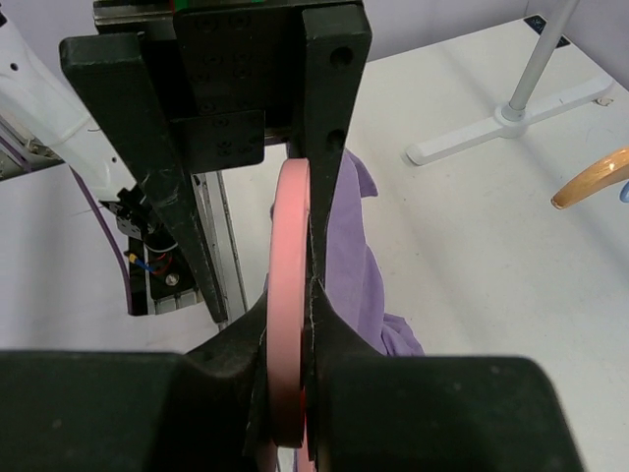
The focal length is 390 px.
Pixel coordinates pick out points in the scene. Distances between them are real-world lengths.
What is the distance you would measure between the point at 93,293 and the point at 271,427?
22.64 inches

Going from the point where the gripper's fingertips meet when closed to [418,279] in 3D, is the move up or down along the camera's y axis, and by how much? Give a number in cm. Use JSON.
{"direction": "down", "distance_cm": 3.4}

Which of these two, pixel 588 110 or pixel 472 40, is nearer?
pixel 588 110

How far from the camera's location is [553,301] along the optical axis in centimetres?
47.9

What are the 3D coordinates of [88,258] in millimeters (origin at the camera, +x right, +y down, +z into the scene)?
(-357, 26, 603)

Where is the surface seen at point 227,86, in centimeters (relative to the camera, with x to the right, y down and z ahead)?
(-3.3, -5.9, 14.4)

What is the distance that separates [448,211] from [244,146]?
1.463 feet

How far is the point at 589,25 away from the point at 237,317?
0.796 meters

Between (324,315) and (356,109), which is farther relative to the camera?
(356,109)

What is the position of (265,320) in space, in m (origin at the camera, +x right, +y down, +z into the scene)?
(-0.013, 0.020, 0.099)

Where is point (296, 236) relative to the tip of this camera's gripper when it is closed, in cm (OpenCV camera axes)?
(0.2, -1.8, -5.5)

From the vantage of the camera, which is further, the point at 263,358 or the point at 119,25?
the point at 119,25

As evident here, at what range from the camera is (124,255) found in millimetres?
579

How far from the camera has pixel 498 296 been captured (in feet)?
1.611

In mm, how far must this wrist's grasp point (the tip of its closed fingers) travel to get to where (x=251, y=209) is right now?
477

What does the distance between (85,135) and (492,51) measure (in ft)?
2.362

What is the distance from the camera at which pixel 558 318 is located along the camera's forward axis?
46.8 cm

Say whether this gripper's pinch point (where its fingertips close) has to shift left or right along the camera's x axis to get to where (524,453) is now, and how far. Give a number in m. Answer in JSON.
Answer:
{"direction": "right", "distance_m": 0.023}

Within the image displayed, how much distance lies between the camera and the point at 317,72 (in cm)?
12.7

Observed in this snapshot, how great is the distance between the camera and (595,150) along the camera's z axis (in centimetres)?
58.7

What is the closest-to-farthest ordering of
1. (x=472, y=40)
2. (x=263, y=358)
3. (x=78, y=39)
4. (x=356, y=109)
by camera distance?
(x=263, y=358), (x=78, y=39), (x=356, y=109), (x=472, y=40)

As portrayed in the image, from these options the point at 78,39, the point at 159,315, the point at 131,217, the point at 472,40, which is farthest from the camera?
the point at 472,40

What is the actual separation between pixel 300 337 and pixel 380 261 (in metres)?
0.458

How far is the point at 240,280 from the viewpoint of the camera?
553 mm

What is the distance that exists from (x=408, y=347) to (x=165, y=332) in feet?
1.050

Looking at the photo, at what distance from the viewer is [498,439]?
31 mm

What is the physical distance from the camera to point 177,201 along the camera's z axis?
0.148m
